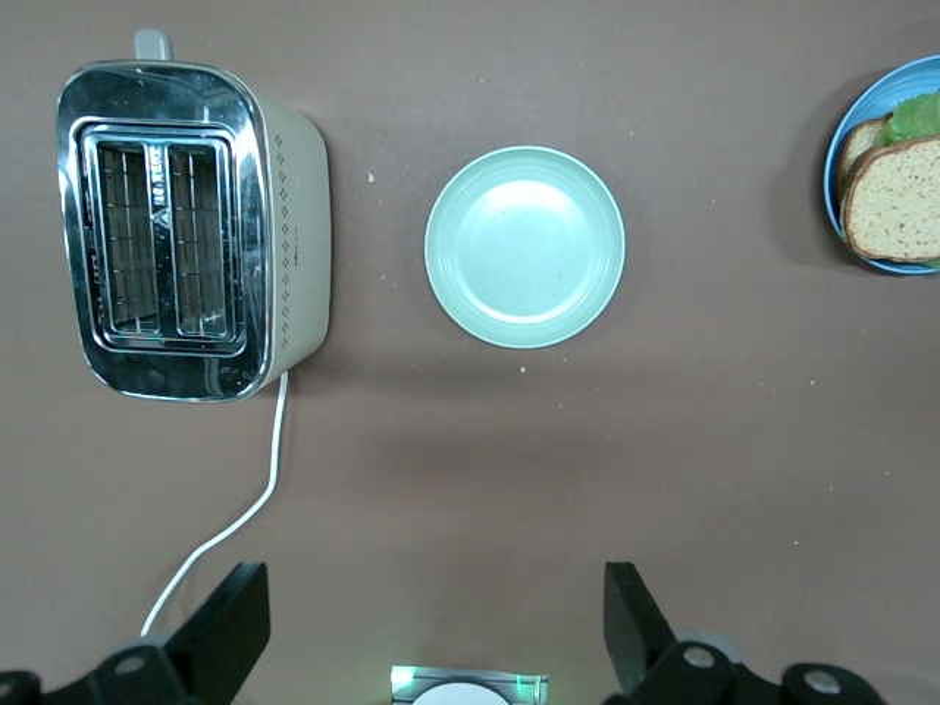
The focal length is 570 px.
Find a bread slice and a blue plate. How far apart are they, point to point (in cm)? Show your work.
Bread slice: pixel (892, 197), depth: about 50.9 cm
Blue plate: pixel (523, 241), depth: about 58.1 cm
Offset in the image plane: about 32.8 cm
Depth offset = 58.1 - 50.9 = 7.2 cm
Total distance = sqrt(offset in the image plane^2 + depth offset^2) = sqrt(32.8^2 + 7.2^2) = 33.6 cm
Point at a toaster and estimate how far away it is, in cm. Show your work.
Location: (194, 182)
Edge pixels: (193, 63), (193, 400)
Size in pixels = 400 - 63 = 337 px
Physical size: about 24.2 cm
Depth = focal length * physical size / size in pixels = 570 * 24.2 / 337 = 40.9 cm
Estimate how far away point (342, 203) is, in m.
0.584
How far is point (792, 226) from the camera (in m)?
0.577
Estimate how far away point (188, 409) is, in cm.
63.9
